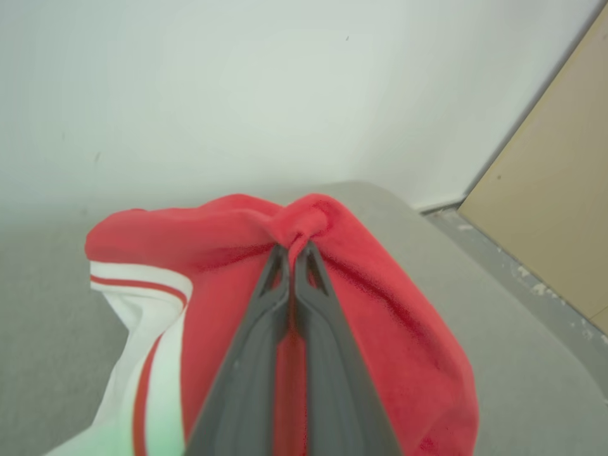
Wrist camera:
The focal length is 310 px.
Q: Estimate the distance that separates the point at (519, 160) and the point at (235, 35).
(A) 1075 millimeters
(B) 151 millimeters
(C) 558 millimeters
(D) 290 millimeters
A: (A)
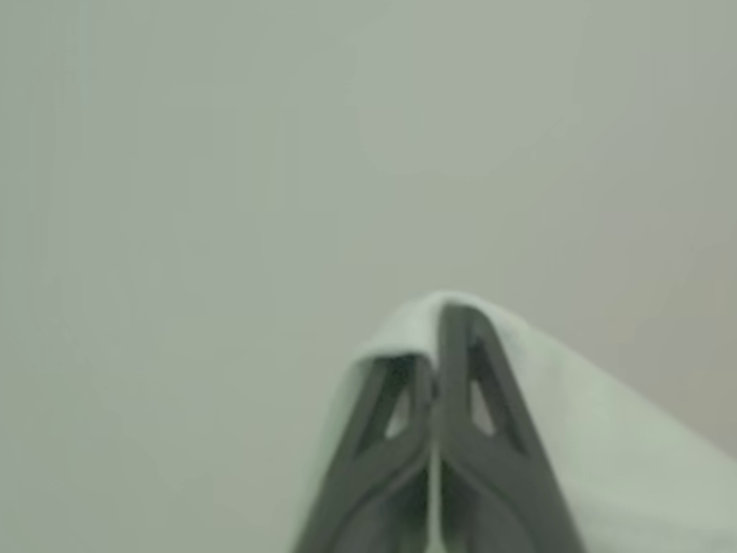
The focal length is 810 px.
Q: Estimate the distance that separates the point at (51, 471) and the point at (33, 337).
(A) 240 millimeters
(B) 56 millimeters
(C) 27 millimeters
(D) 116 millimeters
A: (B)
